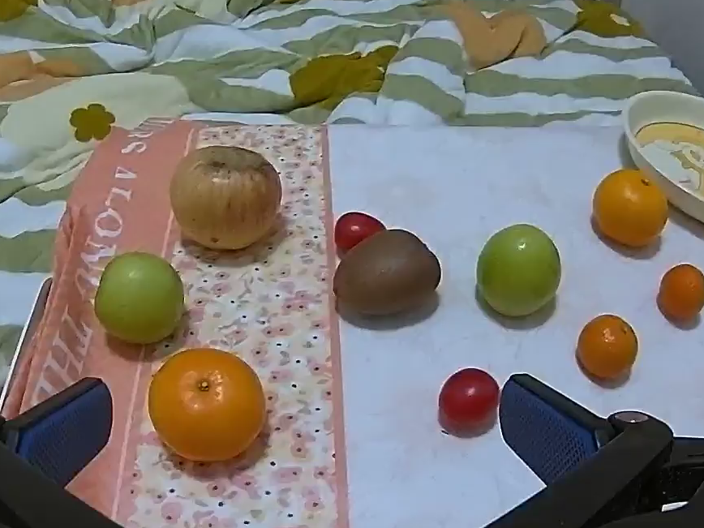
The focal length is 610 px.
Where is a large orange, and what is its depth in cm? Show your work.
Location: (204, 398)
Edges: (148, 405), (264, 405)
Apparent size = 264 - 148 = 116 px
Actual size ~ 5.6 cm
Depth = focal length * actual size / apparent size = 610 * 5.6 / 116 = 29.4 cm
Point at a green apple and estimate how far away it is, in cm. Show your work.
Location: (519, 267)
Edges: (519, 225), (519, 316)
Apparent size = 316 - 225 = 91 px
Actual size ~ 5.4 cm
Depth = focal length * actual size / apparent size = 610 * 5.4 / 91 = 36.2 cm
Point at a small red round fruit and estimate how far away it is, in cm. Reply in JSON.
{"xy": [470, 395], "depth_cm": 29.6}
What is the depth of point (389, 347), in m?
0.346
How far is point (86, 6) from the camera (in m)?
1.033
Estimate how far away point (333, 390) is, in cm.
32.6
